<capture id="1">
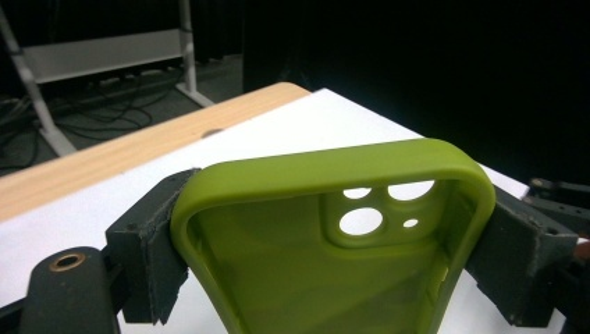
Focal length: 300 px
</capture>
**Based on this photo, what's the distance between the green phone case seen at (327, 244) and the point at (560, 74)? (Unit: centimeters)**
88.0

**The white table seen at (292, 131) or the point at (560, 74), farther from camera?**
point at (560, 74)

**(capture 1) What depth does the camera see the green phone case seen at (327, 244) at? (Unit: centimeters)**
8.4

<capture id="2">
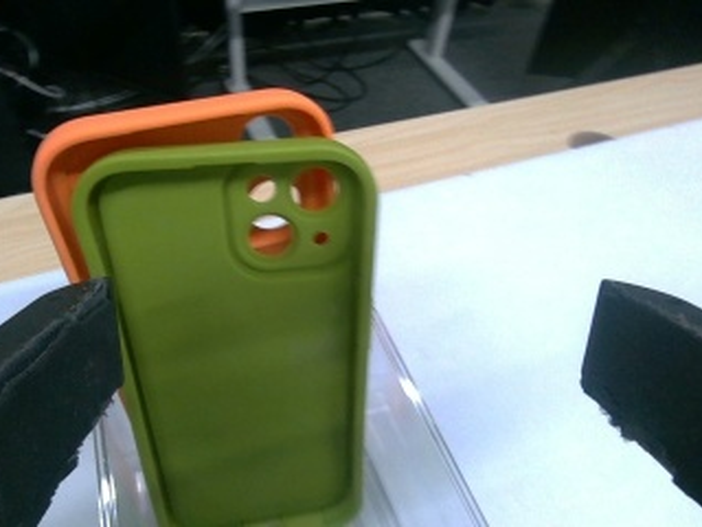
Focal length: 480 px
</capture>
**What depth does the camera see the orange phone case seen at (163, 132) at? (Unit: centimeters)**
11.0

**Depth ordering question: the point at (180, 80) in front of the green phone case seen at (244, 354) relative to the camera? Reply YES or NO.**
NO

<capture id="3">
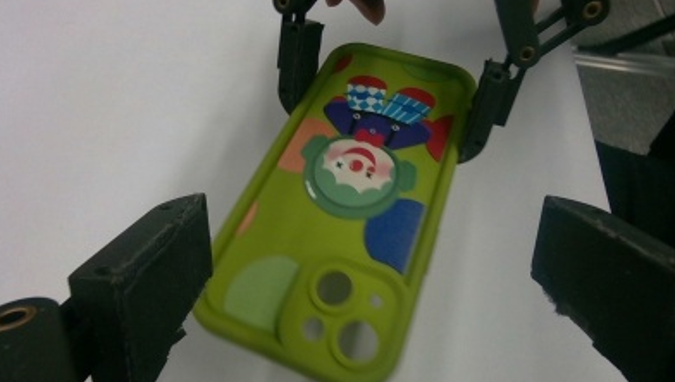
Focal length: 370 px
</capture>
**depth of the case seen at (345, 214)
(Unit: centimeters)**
13.1

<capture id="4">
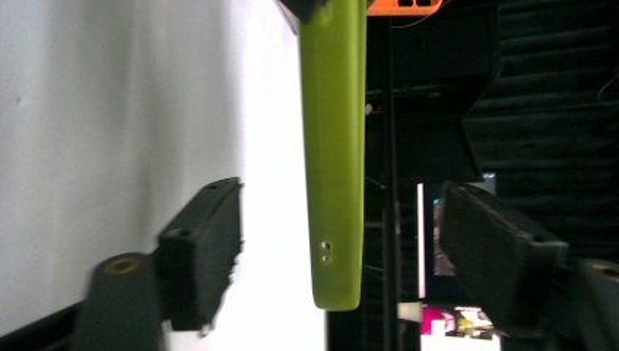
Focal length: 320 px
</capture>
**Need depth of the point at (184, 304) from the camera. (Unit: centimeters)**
6.8

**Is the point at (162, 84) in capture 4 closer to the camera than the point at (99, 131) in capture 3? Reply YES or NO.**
YES

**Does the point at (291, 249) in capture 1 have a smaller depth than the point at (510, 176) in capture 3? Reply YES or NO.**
YES

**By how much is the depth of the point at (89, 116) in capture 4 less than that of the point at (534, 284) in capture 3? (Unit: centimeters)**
7.8

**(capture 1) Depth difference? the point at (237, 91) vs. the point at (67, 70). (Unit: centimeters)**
65.7

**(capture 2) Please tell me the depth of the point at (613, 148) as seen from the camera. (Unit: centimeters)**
39.0

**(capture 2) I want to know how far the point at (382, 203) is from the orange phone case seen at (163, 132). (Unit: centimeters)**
22.1

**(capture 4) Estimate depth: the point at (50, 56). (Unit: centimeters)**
9.9

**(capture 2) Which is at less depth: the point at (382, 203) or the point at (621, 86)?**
point at (382, 203)

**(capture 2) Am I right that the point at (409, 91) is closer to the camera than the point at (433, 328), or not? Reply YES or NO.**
NO

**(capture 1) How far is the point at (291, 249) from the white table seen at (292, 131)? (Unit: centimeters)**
39.3

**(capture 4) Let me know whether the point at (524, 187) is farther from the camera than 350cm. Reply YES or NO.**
NO

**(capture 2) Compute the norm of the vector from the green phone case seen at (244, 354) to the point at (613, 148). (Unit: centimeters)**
36.1

